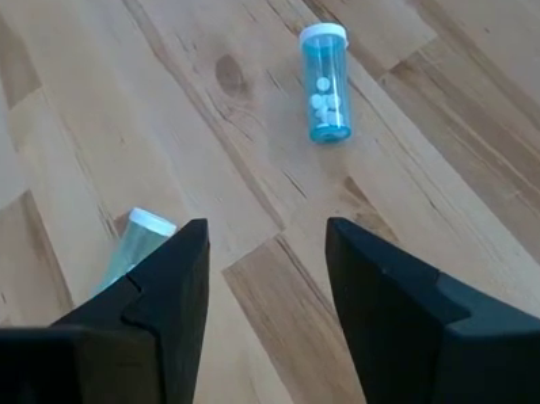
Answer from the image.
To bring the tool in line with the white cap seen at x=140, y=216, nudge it left.
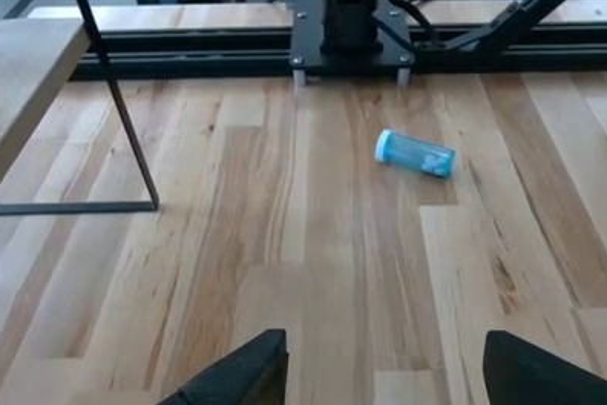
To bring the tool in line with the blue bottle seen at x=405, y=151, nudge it right.
